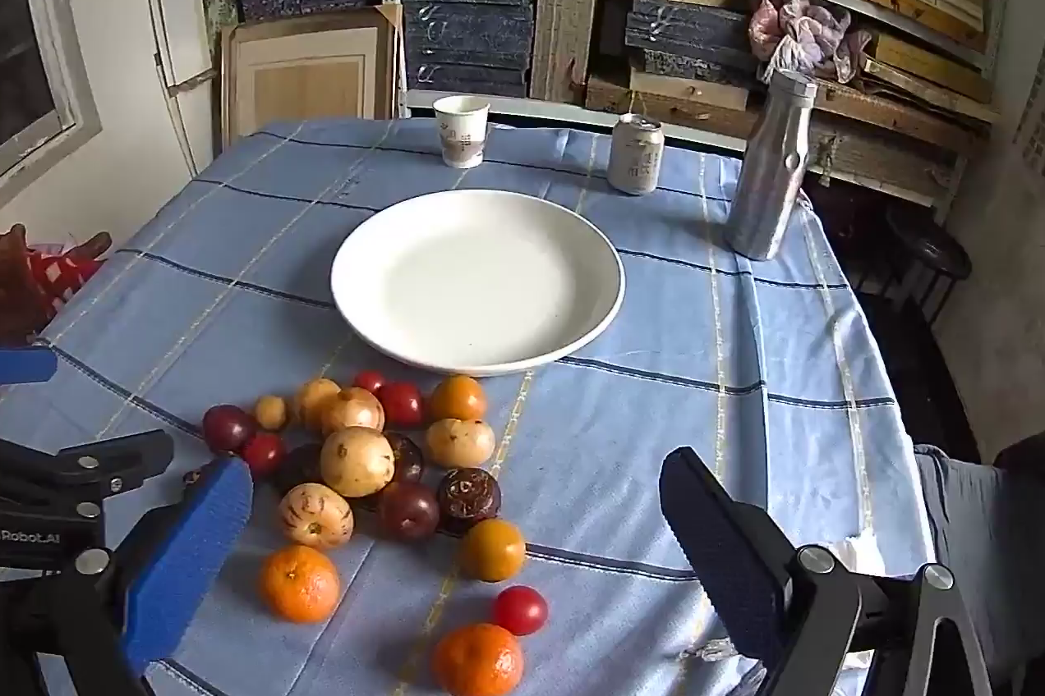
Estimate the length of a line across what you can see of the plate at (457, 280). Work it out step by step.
True span ≈ 25.2 cm
Opposite edges: (331, 282), (624, 282)
Apparent span = 624 - 331 = 293 px
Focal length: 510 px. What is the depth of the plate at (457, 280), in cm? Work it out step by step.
Depth = focal length · true span / apparent span = 510 · 25.2 / 293 = 43.9 cm
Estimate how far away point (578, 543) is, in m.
0.287
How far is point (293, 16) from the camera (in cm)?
137.0
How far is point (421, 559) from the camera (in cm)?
28.4
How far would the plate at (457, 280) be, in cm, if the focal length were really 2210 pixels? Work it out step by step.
Depth = focal length · true span / apparent span = 2210 · 25.2 / 293 = 190.1 cm
